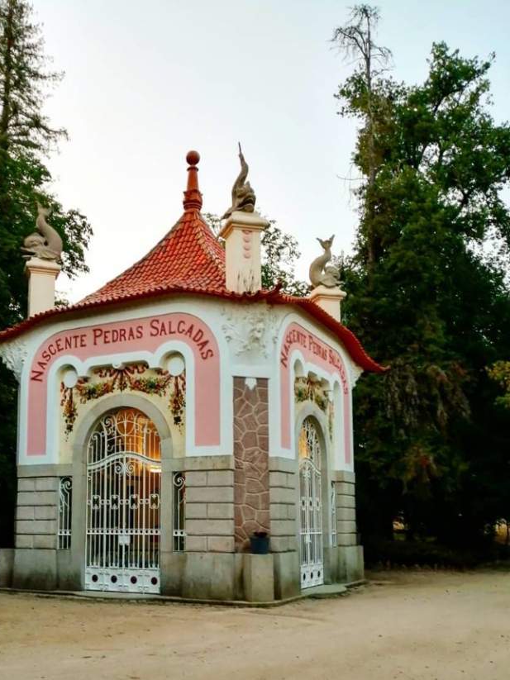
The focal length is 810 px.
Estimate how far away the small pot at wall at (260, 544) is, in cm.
1221.1
